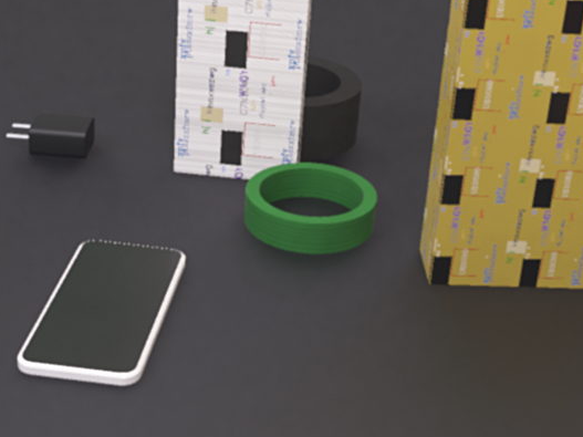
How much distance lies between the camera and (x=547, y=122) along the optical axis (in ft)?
2.644

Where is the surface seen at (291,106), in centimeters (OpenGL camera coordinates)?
(0.0, 8.3, -94.8)

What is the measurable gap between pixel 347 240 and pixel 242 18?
17.9cm

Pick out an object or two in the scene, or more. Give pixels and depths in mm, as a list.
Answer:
- charger (58, 135): 983 mm
- box (240, 60): 935 mm
- phone (104, 314): 790 mm

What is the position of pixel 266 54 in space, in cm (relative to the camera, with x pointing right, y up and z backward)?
(-1.9, 12.0, -93.0)

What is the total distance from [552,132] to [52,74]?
50.6 centimetres

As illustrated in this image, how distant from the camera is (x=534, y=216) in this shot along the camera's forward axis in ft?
2.753

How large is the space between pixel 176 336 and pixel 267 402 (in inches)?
3.30

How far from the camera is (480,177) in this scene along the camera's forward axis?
0.823 metres

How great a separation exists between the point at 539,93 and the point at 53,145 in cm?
39.0

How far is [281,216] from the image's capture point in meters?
0.883

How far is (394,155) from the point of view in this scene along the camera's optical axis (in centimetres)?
103.7

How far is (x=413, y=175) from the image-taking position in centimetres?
100.7

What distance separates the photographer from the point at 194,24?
925 millimetres

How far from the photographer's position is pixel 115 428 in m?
0.707
